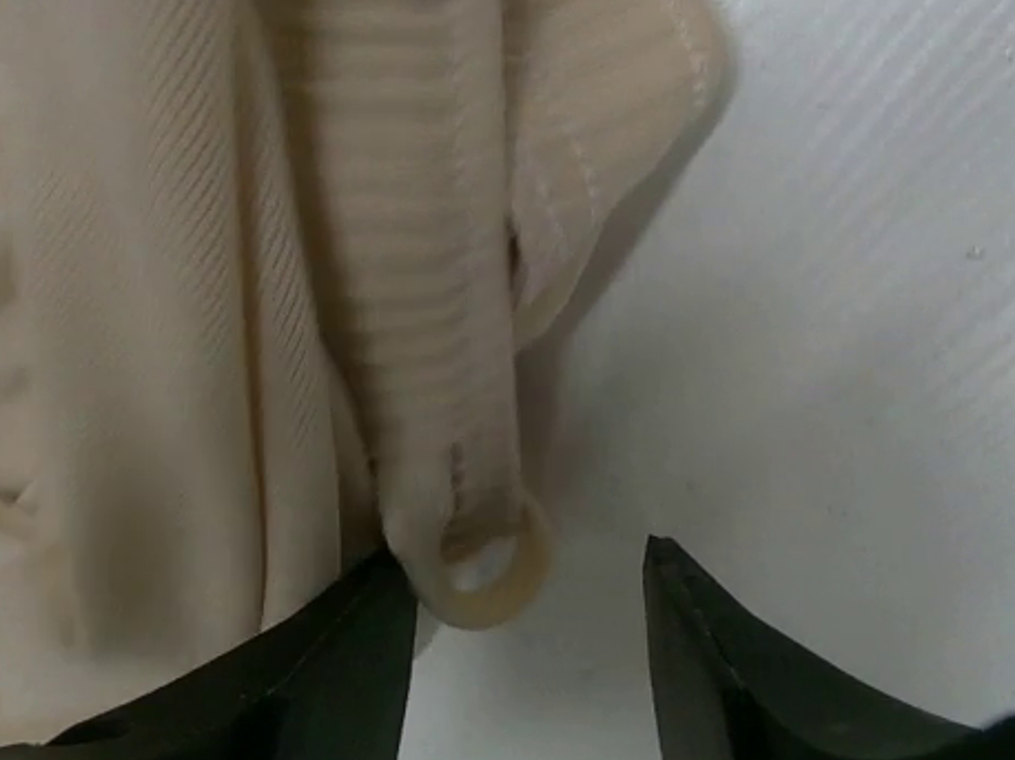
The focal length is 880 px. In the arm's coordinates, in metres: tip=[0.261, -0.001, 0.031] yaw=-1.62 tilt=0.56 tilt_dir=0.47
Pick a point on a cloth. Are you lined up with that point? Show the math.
Cloth: at (229, 193)
Going straight down, the gripper lands at: (530, 558)
Offset right in the image ≈ -0.030 m
Offset up in the image ≈ 0.063 m
Image right, in the arm's axes = (cos(yaw), sin(yaw)) = (cos(-1.62), sin(-1.62)) = (-0.049, -0.999)
Image up, in the arm's axes = (-sin(yaw), cos(yaw)) = (0.999, -0.049)
Move = offset right × image right + offset up × image up = -0.030 × (-0.049, -0.999) + 0.063 × (0.999, -0.049) = (0.064, 0.027) m
New position = tip + move = (0.261, -0.001) + (0.064, 0.027) = (0.325, 0.026) m
Distance to move = √(0.064² + 0.027²) = 0.069 m
Lined up (within 0.02 m)? 0.069 ≥ 0.02, so no
